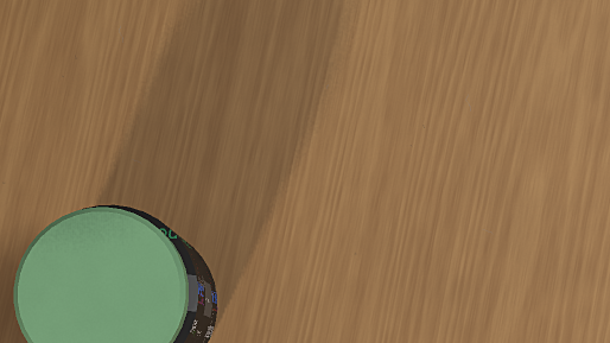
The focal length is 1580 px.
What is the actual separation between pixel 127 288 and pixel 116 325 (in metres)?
0.015

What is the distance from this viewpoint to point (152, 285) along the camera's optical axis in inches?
24.17

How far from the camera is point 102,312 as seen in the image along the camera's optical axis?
613mm

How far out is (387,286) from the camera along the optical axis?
0.718 meters

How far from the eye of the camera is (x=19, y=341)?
72.2 centimetres

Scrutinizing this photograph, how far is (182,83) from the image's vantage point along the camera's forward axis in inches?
28.93

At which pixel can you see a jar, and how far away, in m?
(114, 298), 0.614 m

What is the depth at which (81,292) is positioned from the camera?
0.615m

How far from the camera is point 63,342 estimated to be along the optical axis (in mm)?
612

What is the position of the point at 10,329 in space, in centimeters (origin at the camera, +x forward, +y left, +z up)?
(72.2, 13.4, -7.2)

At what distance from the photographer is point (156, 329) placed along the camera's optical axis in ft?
2.007

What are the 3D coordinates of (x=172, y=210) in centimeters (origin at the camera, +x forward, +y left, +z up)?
(72.7, 6.1, -1.8)
